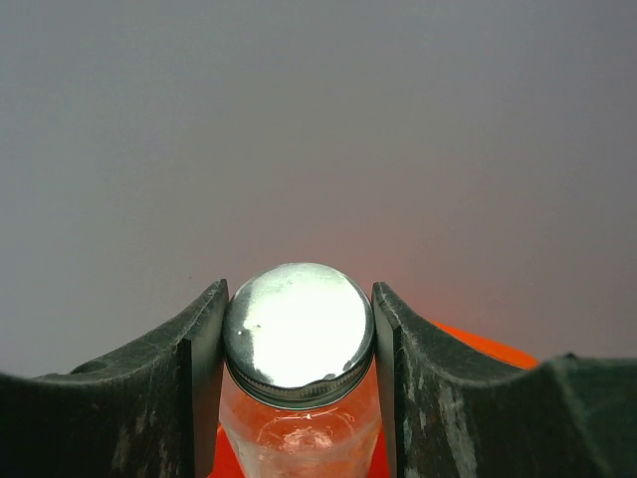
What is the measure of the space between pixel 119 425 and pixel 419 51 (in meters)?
0.468

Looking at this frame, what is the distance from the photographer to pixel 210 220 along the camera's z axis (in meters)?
0.514

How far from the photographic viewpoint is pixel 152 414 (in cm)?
7.4

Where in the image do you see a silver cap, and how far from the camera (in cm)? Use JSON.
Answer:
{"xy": [299, 329], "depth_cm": 12.8}

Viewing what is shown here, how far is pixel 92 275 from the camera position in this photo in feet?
1.790

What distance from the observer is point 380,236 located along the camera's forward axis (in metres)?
0.518

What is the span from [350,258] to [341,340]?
408 mm

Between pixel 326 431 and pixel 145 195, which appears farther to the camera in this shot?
pixel 145 195

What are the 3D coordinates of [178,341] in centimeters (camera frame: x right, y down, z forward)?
(-3.4, 2.3, 9.2)

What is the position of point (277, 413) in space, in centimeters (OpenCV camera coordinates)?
(-1.5, 5.8, 13.2)

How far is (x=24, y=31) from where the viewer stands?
0.432m

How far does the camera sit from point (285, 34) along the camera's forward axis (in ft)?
1.425

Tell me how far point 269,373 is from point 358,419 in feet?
0.144

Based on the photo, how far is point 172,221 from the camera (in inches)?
20.27

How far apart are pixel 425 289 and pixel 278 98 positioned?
0.317 meters

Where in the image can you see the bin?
(488,347)

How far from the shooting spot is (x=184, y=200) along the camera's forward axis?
1.655ft

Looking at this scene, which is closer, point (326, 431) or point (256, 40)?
point (326, 431)

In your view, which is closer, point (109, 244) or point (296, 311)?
point (296, 311)
